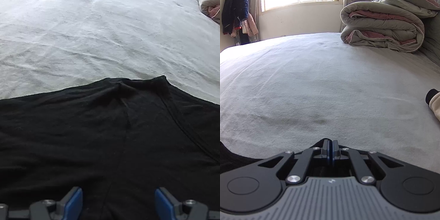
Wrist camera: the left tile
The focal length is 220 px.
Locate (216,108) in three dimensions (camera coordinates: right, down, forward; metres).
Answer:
(0.154, -0.006, 0.296)

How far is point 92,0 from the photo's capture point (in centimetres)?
52.7

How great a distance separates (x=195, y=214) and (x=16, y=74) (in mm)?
237

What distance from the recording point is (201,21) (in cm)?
69.2

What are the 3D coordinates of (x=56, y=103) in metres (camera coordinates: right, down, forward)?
(-0.054, -0.007, 0.224)

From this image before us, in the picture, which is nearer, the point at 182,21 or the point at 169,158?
the point at 169,158

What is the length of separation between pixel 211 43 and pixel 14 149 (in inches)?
20.98

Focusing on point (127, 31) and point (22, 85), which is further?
point (127, 31)

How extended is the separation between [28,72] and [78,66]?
0.219ft

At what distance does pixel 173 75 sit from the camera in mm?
335

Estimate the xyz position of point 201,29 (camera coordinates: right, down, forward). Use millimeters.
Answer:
(269, -251, 600)

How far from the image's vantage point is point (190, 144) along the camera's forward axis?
0.229 meters

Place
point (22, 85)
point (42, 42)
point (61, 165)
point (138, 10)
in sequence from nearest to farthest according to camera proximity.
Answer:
point (61, 165), point (22, 85), point (42, 42), point (138, 10)

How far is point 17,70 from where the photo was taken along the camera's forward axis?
253 millimetres

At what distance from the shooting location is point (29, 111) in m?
0.207

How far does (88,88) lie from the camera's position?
0.252 meters

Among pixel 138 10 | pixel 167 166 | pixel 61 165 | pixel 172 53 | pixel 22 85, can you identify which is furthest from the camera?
pixel 138 10

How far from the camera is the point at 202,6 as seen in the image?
0.824m

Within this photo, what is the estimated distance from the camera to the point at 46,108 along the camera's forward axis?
0.215m

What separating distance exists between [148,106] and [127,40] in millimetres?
175

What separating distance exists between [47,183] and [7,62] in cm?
17.8

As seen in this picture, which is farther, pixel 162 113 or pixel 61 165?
pixel 162 113

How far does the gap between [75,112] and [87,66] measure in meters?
0.094
